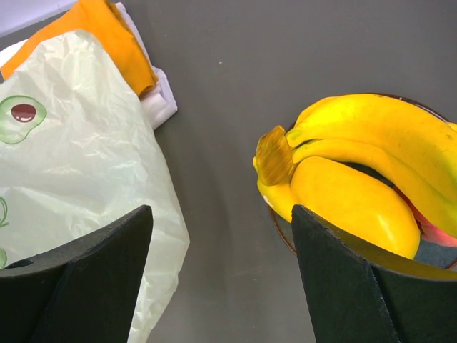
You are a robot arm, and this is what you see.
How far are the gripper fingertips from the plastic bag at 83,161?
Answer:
Roughly 20.9 cm.
